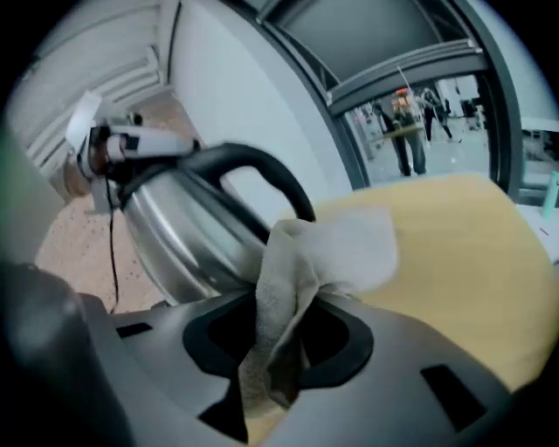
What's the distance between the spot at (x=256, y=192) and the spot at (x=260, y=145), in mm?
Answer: 421 millimeters
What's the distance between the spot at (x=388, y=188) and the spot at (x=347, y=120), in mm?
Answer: 768 millimeters
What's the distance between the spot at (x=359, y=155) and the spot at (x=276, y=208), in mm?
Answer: 716 millimeters
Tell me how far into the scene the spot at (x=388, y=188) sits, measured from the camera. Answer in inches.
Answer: 9.3 inches
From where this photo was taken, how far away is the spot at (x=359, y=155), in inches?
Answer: 30.2 inches
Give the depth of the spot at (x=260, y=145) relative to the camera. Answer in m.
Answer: 0.730 meters
